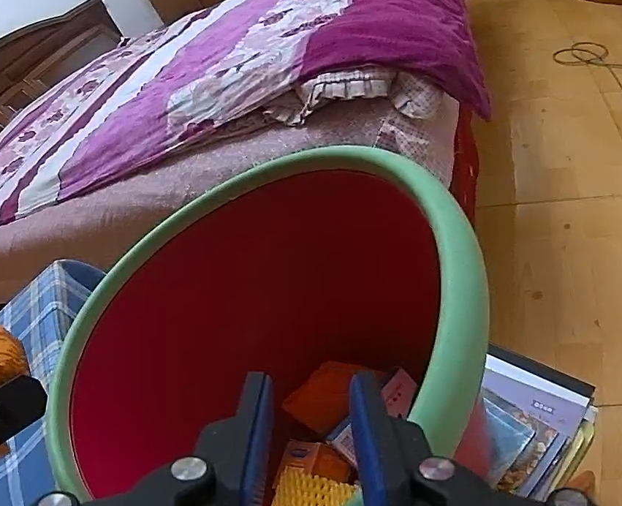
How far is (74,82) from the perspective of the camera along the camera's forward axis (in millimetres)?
1964

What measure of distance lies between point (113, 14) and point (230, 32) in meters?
2.15

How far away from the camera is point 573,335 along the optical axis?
26.63 inches

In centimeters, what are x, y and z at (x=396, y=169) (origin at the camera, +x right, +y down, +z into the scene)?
(4.0, -3.9, 20.5)

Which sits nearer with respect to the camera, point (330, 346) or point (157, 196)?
point (330, 346)

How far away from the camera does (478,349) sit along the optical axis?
14.1cm

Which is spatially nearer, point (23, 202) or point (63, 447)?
point (63, 447)

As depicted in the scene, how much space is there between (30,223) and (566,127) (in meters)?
1.46

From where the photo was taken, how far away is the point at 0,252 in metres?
1.11

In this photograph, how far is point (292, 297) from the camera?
0.35m

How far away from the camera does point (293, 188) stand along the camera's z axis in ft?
0.92

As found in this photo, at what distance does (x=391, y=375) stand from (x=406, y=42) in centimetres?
39.5

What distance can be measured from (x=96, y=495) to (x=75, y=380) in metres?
0.08

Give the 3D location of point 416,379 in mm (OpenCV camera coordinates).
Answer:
(92, 109, 369)

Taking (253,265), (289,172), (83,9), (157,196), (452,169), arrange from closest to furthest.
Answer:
(289,172), (253,265), (452,169), (157,196), (83,9)

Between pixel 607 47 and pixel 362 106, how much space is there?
4.506 feet

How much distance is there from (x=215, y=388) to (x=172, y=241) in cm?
12.6

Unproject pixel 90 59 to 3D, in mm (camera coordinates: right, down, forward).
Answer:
(-1358, -1215, 2364)

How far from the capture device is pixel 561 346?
2.209 ft

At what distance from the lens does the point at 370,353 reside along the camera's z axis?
1.238 feet

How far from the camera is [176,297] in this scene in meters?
0.31

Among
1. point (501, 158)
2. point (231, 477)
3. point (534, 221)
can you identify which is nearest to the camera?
point (231, 477)

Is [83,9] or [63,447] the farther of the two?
[83,9]
